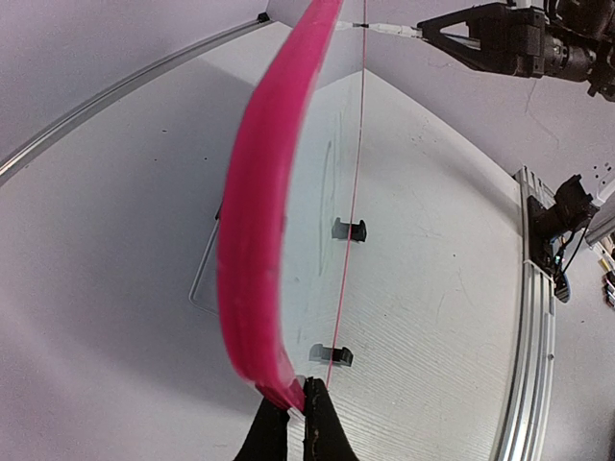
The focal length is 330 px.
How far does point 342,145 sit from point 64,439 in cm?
51.6

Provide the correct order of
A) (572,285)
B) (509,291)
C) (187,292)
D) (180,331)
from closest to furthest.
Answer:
1. (180,331)
2. (187,292)
3. (509,291)
4. (572,285)

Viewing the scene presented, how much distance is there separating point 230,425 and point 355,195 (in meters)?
0.329

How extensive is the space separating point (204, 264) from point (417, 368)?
0.883ft

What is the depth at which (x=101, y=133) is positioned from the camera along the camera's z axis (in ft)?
1.211

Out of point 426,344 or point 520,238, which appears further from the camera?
point 520,238

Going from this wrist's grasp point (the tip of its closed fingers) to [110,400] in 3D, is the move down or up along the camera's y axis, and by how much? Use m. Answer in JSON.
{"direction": "down", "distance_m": 0.105}

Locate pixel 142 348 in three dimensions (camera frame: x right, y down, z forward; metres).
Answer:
(-0.145, 0.114, 0.265)

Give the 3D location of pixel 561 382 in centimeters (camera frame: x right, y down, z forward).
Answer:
(44.8, 27.0, 38.7)

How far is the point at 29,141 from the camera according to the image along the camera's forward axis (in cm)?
32.7

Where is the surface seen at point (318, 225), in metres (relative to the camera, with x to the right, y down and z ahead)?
(0.023, 0.001, 0.399)

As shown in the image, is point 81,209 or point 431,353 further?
point 431,353

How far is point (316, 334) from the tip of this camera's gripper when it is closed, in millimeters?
241

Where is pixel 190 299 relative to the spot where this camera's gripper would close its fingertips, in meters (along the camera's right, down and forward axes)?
(-0.107, 0.022, 0.211)

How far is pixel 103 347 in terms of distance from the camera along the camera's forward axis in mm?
251

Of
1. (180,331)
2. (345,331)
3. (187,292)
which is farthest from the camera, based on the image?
(345,331)

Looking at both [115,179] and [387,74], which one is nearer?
[115,179]

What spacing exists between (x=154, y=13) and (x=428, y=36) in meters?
0.422

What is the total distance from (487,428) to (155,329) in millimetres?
419

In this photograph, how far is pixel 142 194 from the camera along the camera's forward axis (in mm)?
345

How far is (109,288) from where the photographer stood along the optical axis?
0.281 meters

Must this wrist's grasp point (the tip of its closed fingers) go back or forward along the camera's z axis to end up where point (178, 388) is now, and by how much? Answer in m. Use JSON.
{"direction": "forward", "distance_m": 0.163}

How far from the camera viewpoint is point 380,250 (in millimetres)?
414

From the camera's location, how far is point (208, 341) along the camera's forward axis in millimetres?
289

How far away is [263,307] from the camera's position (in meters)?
0.049

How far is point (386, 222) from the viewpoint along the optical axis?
0.443m

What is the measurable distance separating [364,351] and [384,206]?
21.2 centimetres
